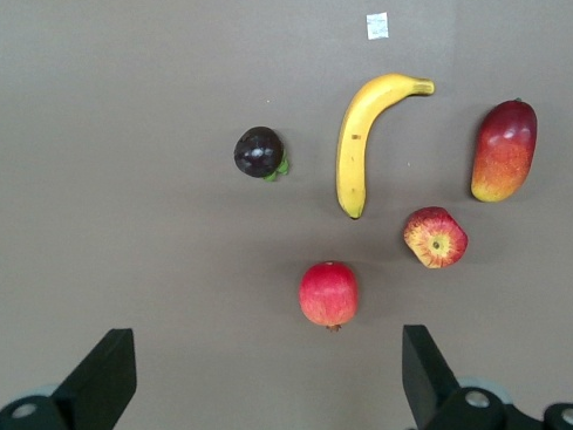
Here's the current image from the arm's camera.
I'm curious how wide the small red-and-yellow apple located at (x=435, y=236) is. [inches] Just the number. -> 2.3
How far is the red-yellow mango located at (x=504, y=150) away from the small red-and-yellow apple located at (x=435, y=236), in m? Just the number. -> 0.123
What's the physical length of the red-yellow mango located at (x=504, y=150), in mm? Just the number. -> 115
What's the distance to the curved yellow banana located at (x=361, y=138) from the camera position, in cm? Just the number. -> 54.0
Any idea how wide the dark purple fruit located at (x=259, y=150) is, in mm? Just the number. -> 57
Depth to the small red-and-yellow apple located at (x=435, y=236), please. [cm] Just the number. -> 52.6
